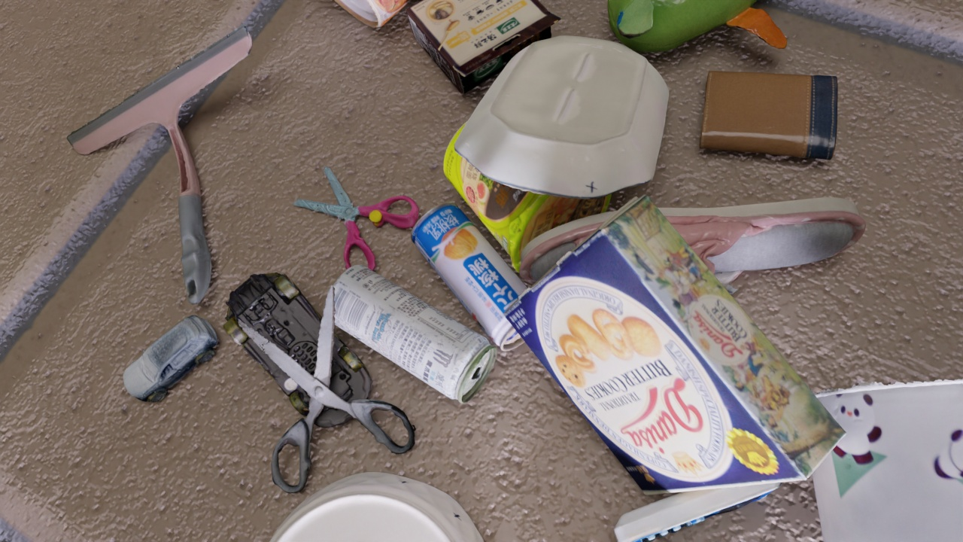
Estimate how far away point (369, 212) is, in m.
0.655
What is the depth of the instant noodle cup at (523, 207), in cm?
60.6
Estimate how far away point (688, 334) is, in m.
0.445
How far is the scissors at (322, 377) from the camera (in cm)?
56.7
